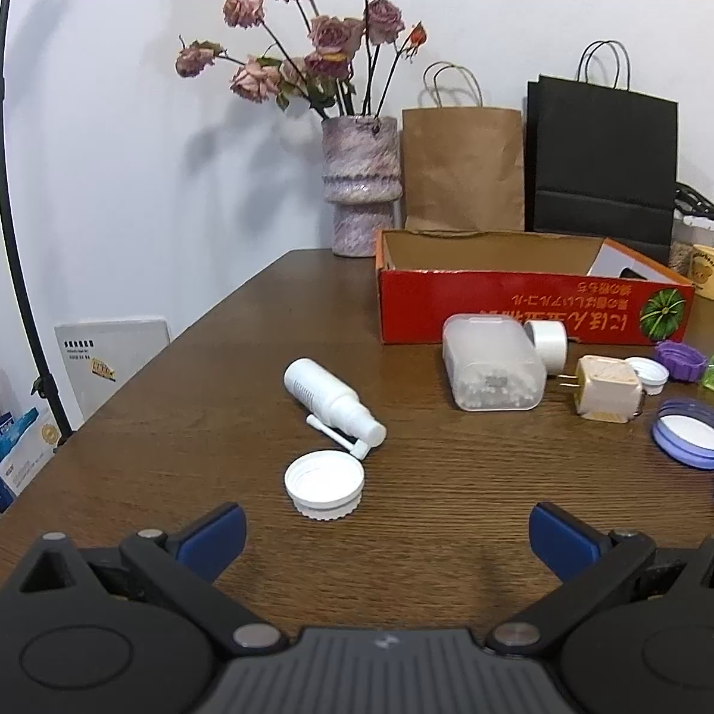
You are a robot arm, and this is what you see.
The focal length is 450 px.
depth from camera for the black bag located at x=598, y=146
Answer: about 22.7 in
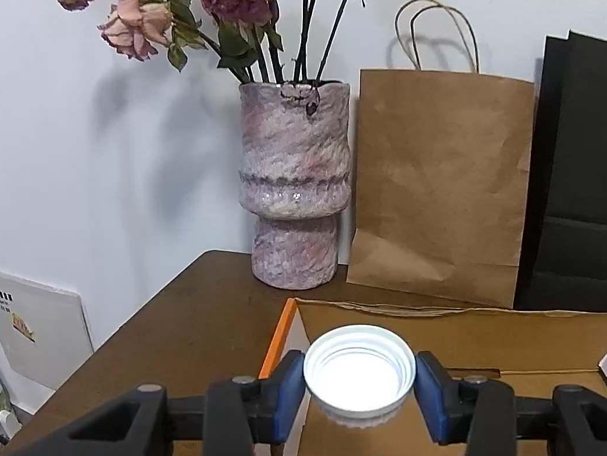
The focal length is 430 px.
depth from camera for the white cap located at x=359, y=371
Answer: about 5.6 in
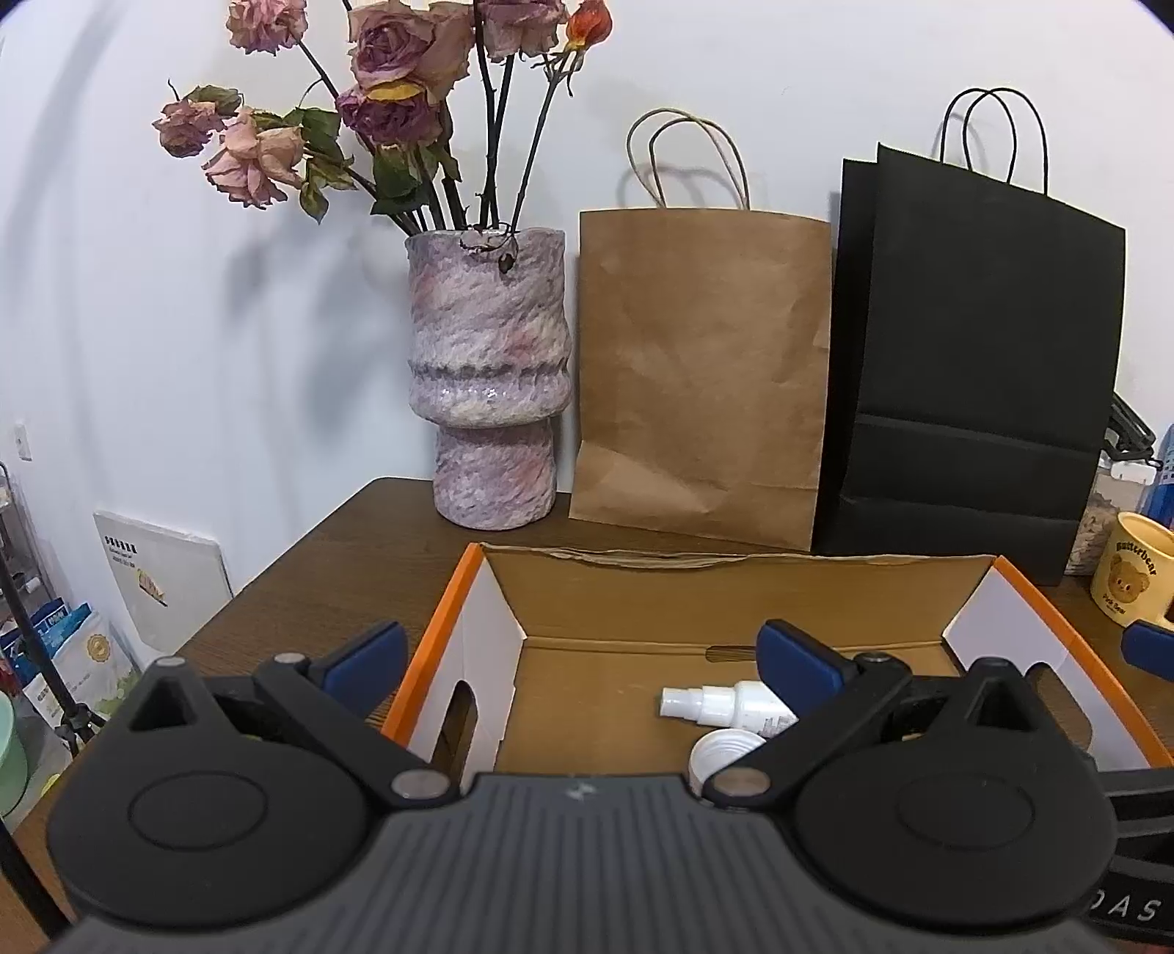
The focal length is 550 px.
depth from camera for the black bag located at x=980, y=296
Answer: about 12.1 in
